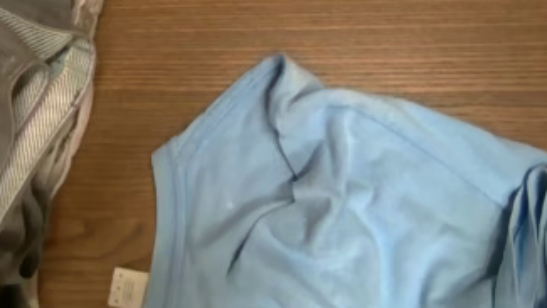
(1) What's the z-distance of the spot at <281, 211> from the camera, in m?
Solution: Approx. 0.360 metres.
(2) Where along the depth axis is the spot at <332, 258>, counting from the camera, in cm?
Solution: Approx. 36.1 centimetres.
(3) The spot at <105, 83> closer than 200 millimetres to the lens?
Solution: No.
